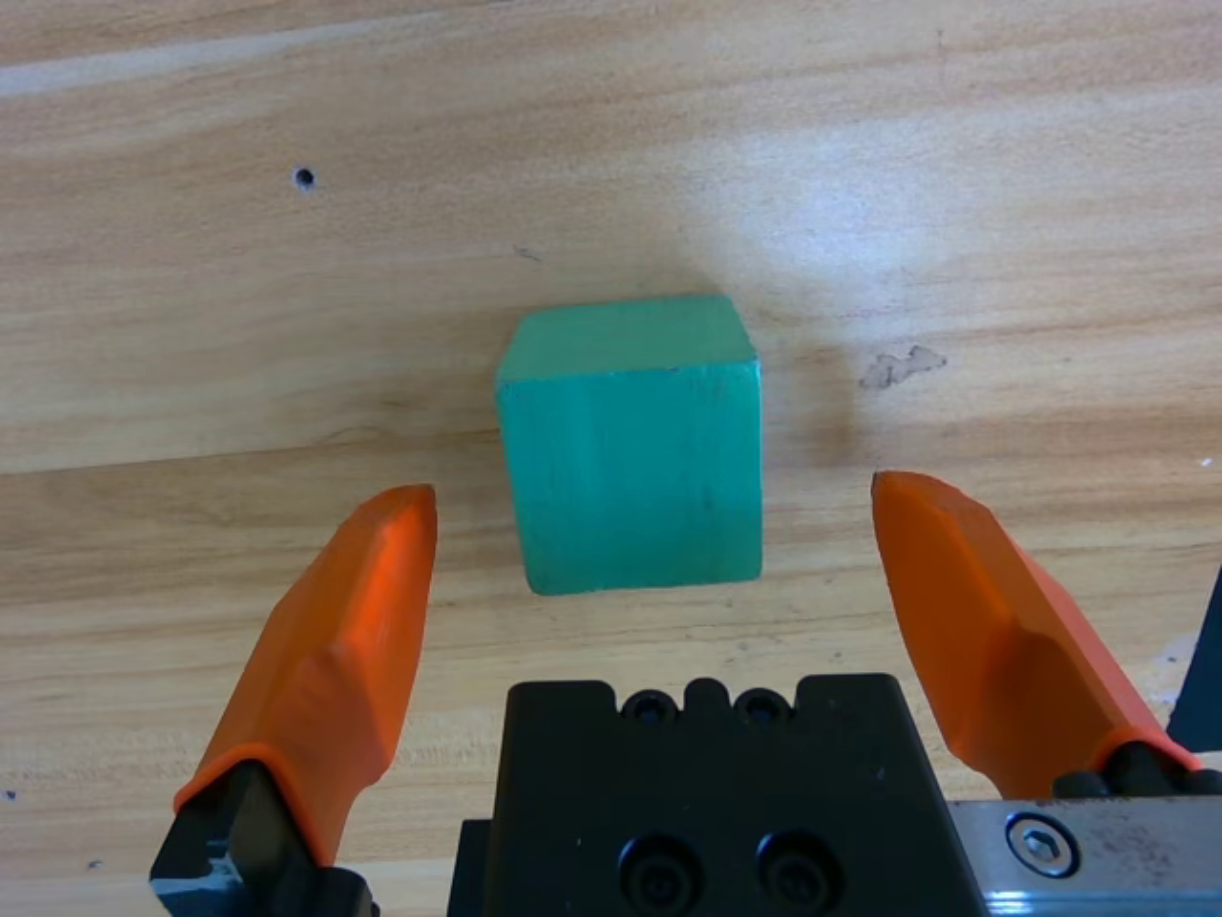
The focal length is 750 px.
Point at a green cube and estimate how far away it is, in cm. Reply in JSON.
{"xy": [625, 400], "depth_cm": 11.4}
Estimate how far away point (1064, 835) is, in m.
0.067
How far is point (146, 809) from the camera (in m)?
0.220
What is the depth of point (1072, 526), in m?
0.170
